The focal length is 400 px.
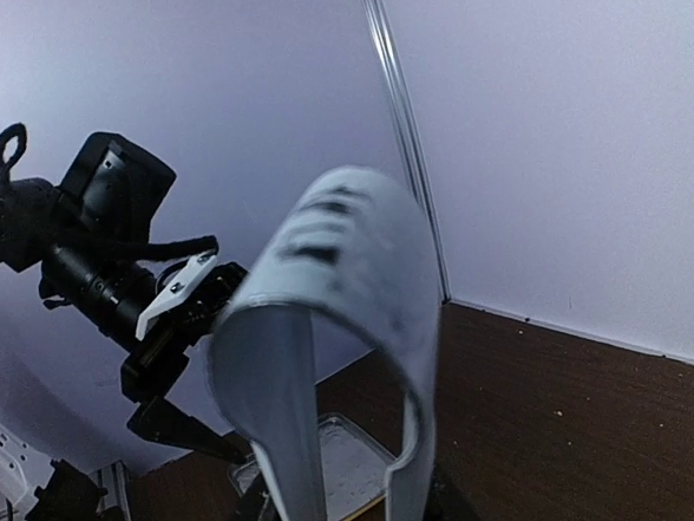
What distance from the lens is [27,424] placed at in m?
0.458

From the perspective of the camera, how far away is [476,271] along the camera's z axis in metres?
0.770

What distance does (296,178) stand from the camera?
0.661 meters

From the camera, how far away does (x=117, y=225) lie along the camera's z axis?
239 millimetres

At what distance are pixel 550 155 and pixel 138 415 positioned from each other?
60.8cm

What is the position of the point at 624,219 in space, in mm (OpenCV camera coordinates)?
(396, -59, 475)

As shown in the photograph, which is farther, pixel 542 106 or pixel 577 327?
pixel 577 327

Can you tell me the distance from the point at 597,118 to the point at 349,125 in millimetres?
426

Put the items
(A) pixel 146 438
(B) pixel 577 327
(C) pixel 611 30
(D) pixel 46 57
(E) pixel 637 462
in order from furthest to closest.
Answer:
(B) pixel 577 327, (D) pixel 46 57, (C) pixel 611 30, (E) pixel 637 462, (A) pixel 146 438

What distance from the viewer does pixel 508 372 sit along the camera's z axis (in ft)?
1.818

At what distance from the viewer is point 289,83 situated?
24.75 inches

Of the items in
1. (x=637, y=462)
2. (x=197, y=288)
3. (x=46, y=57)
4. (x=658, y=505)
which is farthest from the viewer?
(x=46, y=57)

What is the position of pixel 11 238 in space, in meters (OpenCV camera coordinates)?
(-0.233, -0.016, 0.210)

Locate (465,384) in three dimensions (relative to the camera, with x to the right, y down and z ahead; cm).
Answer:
(17.6, 18.4, 56.0)

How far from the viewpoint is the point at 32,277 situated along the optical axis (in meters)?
0.456

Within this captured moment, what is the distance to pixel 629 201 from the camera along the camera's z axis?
0.460m

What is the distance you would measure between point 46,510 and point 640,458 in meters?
0.633

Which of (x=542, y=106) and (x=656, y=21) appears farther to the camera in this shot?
(x=542, y=106)

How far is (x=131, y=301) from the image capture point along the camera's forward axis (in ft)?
0.805

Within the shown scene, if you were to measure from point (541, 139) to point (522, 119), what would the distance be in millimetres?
45

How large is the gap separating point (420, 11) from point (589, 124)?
1.210 feet

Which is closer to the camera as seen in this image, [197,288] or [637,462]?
[197,288]

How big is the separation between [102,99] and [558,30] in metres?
0.658
